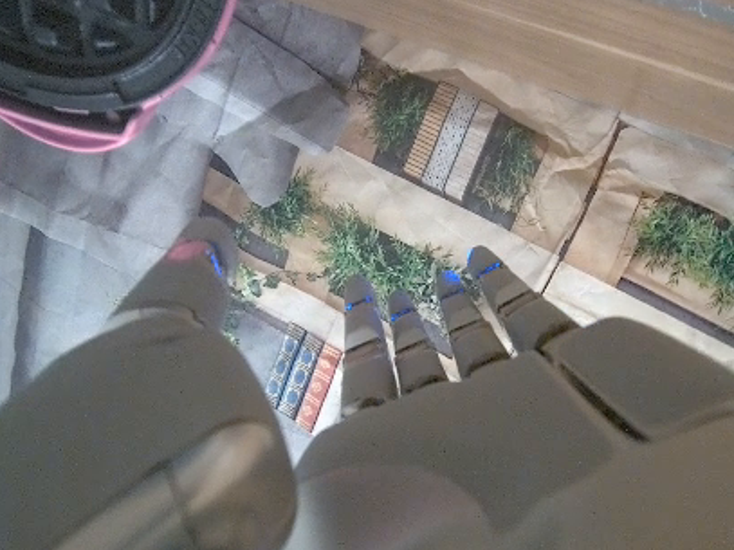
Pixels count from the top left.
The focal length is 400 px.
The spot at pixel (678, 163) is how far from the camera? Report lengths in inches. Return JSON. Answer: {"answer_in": 18}
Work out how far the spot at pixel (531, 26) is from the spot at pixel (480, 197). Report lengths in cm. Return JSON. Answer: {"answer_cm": 21}
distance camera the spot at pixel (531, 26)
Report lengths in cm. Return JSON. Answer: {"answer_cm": 35}
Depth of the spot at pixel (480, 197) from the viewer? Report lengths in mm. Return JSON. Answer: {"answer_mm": 534}
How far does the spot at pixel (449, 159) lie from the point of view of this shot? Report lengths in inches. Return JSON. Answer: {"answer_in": 21}
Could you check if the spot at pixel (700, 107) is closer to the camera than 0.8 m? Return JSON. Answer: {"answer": true}
